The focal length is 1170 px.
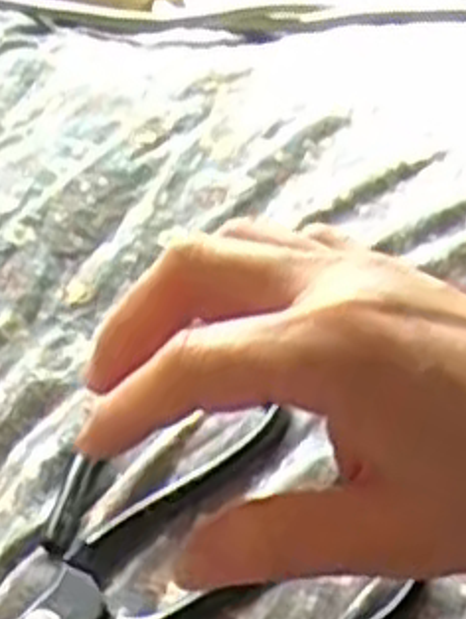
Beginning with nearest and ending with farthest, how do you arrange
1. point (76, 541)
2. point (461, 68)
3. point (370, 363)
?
point (370, 363) < point (76, 541) < point (461, 68)

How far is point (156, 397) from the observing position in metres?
0.28

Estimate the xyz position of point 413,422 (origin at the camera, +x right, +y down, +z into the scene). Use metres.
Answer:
(0.041, 0.026, 0.266)

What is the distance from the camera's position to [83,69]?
546 millimetres

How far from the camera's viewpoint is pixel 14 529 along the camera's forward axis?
36.0 cm

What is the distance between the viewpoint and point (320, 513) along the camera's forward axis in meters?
0.28

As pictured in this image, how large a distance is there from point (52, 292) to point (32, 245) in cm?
2.4

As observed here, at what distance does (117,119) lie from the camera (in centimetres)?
50.8

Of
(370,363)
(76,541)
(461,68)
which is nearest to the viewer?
(370,363)

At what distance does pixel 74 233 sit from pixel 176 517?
14.8 cm

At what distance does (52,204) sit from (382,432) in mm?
238

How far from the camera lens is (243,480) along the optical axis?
367 mm

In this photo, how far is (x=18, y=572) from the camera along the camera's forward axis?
1.143ft

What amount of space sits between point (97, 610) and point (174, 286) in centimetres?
10.0

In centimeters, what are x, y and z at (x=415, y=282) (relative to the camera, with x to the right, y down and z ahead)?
(4.5, -0.6, 28.5)

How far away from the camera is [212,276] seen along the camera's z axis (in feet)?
0.97

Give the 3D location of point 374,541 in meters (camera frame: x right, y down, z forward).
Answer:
(0.034, 0.056, 0.277)

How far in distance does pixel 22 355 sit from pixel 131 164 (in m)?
0.11

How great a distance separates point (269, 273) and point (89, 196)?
0.652 ft

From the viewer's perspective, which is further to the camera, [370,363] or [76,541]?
[76,541]

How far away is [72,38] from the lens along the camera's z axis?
577mm

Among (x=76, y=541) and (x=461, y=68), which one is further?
(x=461, y=68)
